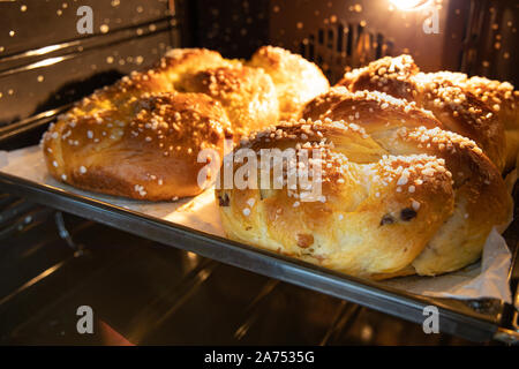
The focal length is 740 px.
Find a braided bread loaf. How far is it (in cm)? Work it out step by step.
Location: (373, 191)
Edge pixels: (218, 189), (509, 196)
Apparent span = √((509 - 218)² + (196 - 189)²) = 291 px
True span ≈ 18.0 cm
Distance = focal length × true span / apparent span = 740 × 18.0 / 291 = 45.8 cm
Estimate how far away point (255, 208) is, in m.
0.469
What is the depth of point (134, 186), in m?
0.548
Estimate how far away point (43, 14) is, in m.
0.571
